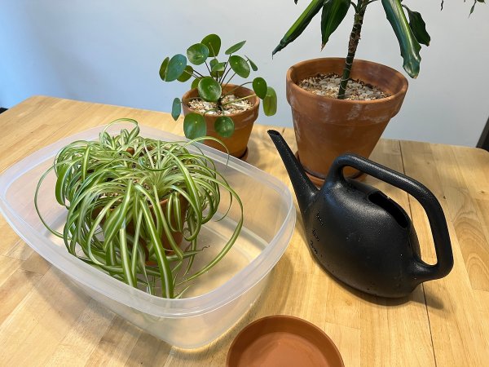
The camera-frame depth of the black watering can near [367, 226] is 78.3 cm.
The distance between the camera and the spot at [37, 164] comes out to 95.8 cm.
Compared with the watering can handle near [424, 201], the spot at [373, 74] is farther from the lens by 34.3 cm.
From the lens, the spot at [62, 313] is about 81.5 cm away.
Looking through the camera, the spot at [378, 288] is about 81.2 cm away.
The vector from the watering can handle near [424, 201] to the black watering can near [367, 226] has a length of 8.9 cm.
